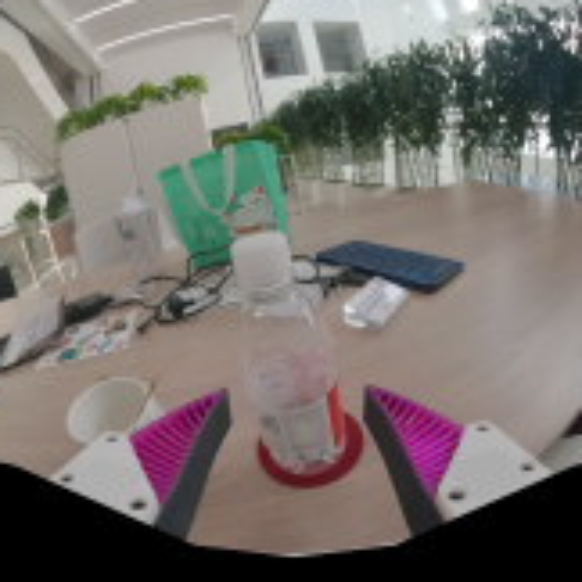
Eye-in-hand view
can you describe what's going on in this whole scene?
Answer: a gripper with two fingers is reaching over a wooden table toward a clear plastic bottle standing on a round mat. around it are a paper-like cup, a tangle of cables, a keyboard-like item and a bag with a cartoon animal on it. behind the table there are lots of leafy plants in a bright indoor space.
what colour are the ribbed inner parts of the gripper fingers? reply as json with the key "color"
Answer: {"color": "magenta"}
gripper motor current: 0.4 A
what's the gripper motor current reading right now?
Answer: the gripper motor current is 0.4 A.
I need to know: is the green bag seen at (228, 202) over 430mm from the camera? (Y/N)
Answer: Y.
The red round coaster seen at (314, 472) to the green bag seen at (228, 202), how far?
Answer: 574mm.
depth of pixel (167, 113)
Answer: 2416mm.
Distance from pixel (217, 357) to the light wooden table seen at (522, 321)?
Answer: 326mm.
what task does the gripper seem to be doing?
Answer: grasping or placing a bottle
